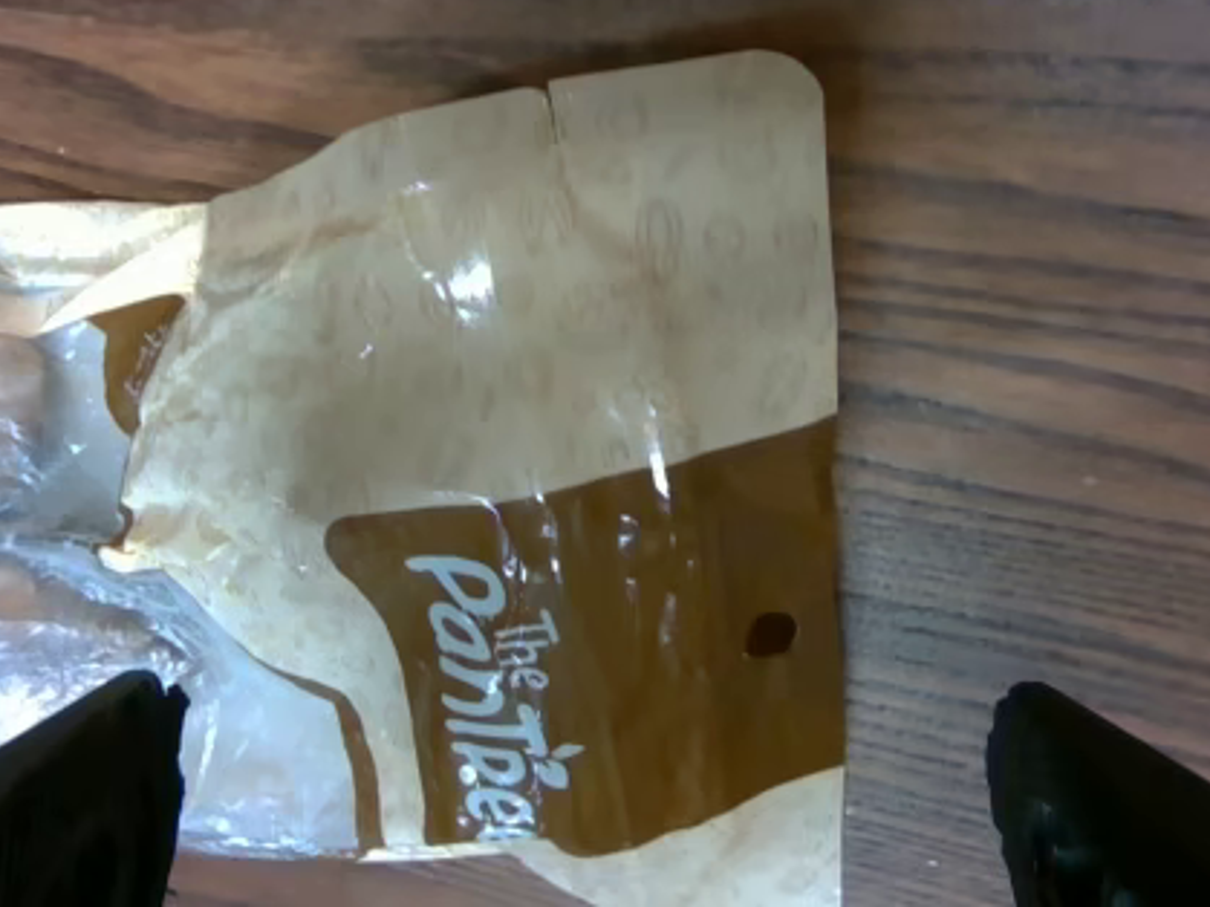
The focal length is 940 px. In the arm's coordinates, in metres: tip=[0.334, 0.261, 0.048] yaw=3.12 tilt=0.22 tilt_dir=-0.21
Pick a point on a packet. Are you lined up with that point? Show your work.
Packet: pixel (480, 498)
Where the gripper would land: (651, 591)
Gap right in the image ≈ -0.020 m
Gap up in the image ≈ 0.014 m
Image right, in the arm's axes = (cos(yaw), sin(yaw)) = (cos(3.12), sin(3.12)) = (-1.000, 0.022)
Image up, in the arm's axes = (-sin(yaw), cos(yaw)) = (-0.022, -1.000)
Move = gap right * image right + gap up * image up = -0.020 * (-1.000, 0.022) + 0.014 * (-0.022, -1.000) = (0.020, -0.014) m
Target = tip + move = (0.334, 0.261) + (0.020, -0.014) = (0.354, 0.247) m
Distance to move = sqrt(0.020^2 + (-0.014)^2) = 0.024 m
Lined up (within 0.02 m)? 0.024 >= 0.02, so no
